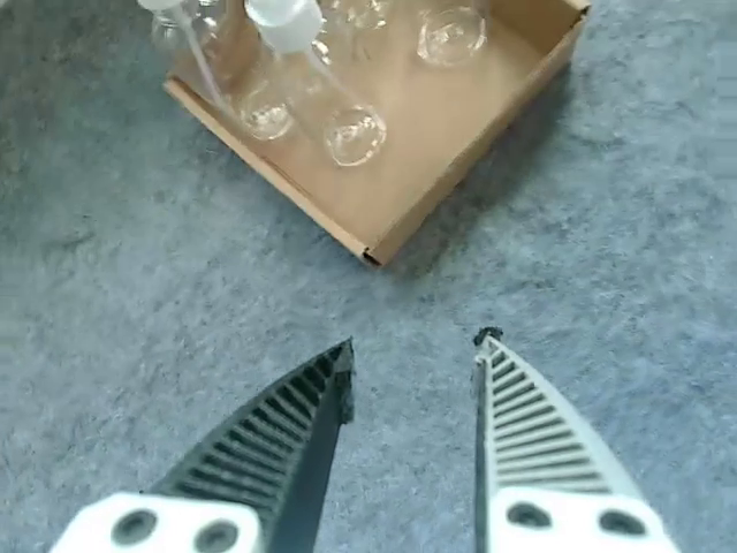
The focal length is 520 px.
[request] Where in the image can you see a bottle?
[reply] <310, 92>
